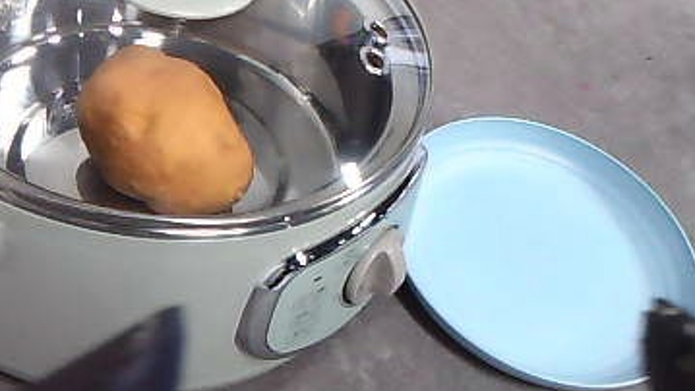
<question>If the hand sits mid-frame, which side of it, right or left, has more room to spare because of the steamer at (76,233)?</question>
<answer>right</answer>
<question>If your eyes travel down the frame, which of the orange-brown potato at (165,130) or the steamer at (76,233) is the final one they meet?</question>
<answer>the steamer</answer>
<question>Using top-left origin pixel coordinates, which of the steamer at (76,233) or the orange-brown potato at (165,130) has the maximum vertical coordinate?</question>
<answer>the steamer</answer>
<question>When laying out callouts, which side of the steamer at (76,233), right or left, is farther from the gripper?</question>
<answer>left</answer>
